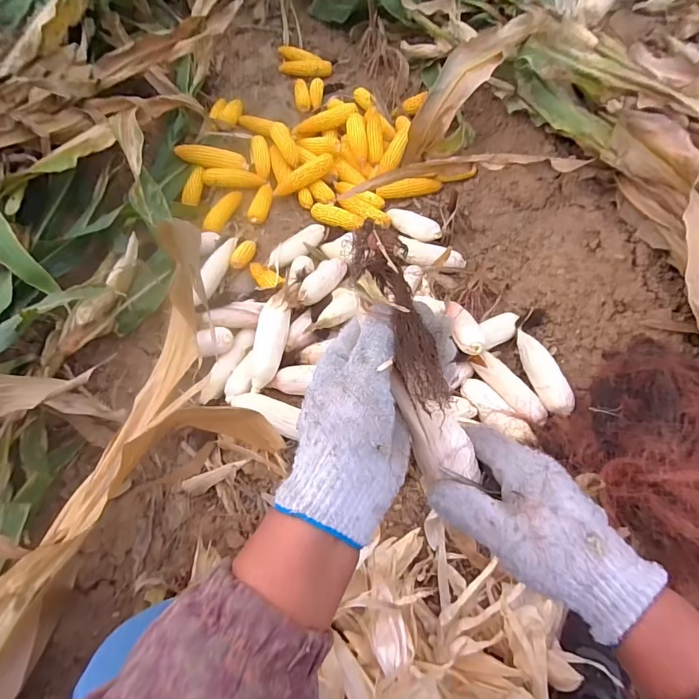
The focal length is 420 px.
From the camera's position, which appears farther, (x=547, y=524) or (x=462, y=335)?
(x=462, y=335)

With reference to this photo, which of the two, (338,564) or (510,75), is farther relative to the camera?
(510,75)

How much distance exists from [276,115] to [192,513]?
1339 millimetres

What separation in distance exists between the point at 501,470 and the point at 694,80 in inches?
45.94

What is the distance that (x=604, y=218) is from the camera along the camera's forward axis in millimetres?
944

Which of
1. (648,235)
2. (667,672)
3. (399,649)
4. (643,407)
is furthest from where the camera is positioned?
(648,235)

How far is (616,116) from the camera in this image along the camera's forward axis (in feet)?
3.154

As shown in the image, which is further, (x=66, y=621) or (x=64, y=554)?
(x=66, y=621)

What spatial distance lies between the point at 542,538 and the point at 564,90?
118.0 centimetres

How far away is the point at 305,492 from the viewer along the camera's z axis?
250mm

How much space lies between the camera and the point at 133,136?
1.032 m

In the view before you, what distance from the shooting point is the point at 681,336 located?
30.77 inches

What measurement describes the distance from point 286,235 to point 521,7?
39.39 inches

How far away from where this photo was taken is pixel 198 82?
1459mm

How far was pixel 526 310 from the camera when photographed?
941 millimetres

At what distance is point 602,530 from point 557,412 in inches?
22.41

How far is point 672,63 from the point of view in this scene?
100.7 centimetres

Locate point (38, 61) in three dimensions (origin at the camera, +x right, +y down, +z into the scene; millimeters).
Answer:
(-755, -699, 1017)

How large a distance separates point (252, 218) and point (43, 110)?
1.776ft

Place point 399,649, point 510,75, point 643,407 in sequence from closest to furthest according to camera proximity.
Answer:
1. point 399,649
2. point 643,407
3. point 510,75

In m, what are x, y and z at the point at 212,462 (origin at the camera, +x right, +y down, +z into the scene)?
(-0.264, 0.218, 0.807)

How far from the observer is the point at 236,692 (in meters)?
0.208

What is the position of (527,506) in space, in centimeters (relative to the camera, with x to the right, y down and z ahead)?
(12.1, 10.7, 28.5)
